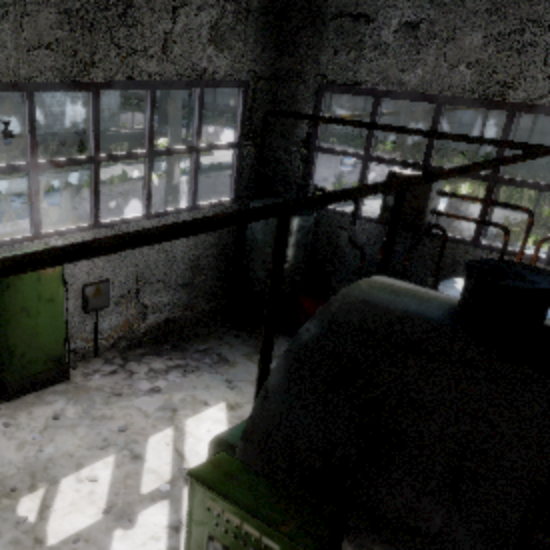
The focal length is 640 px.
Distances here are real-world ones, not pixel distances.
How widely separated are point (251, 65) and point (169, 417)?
7.62 metres

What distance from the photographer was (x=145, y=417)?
35.1ft

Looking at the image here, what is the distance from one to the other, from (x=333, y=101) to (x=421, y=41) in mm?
40004

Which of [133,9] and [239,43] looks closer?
[133,9]

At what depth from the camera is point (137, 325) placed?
44.3 feet

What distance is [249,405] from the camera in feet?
38.0

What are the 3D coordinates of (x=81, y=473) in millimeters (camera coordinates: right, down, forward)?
(-2912, 2967, 8944)

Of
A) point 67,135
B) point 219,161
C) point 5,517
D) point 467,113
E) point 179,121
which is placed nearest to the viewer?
point 5,517

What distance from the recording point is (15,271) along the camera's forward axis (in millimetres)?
3870

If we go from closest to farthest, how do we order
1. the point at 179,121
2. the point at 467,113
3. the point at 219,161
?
1. the point at 179,121
2. the point at 219,161
3. the point at 467,113

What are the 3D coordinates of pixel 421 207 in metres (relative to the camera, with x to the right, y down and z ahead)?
(2.63, -1.13, 13.26)

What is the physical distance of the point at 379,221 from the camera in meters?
13.8

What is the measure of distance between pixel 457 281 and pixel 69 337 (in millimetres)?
7341

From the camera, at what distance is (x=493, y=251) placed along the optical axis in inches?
514

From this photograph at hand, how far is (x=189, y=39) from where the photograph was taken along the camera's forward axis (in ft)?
41.9

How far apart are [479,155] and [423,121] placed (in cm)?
455

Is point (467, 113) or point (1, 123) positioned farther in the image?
point (467, 113)

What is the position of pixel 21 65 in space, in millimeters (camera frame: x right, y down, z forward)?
(-3939, -3138, 10068)

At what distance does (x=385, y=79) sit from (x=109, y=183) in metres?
18.2

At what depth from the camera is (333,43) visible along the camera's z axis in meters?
14.3

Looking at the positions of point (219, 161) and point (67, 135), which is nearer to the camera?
point (67, 135)

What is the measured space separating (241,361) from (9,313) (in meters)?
4.96

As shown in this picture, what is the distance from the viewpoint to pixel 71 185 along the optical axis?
27.6 meters
